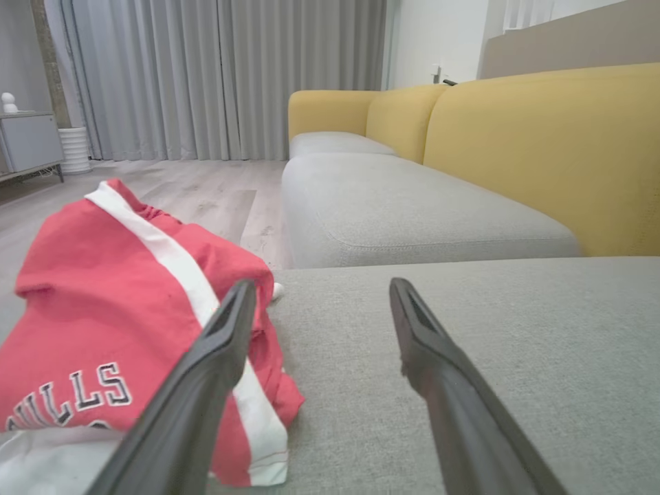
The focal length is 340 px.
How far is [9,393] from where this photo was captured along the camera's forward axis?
140 millimetres

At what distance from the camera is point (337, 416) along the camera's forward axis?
0.207m

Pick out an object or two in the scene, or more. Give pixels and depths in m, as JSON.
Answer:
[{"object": "garment", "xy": [113, 329], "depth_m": 0.167}, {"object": "yellow backrest", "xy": [595, 152], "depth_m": 0.721}]

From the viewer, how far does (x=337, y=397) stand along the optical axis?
0.220 m

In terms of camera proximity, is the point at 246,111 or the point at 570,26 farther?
the point at 246,111

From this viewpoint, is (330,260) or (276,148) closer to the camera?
(330,260)

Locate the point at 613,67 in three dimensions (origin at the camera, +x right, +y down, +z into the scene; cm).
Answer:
(63.5, -40.4, 75.4)

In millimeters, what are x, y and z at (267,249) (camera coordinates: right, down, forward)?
(-256, 10, 1371)

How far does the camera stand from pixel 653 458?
7.21 inches

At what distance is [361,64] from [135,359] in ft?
12.250

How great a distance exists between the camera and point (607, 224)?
69.1 centimetres

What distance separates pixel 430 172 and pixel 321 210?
524 millimetres

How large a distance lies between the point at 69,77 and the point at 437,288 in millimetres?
4037

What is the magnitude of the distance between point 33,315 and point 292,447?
6.52 inches

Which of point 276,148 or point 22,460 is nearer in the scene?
point 22,460

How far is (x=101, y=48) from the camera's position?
302.1 centimetres

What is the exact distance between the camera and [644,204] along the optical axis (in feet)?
2.071

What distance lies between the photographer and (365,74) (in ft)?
11.188
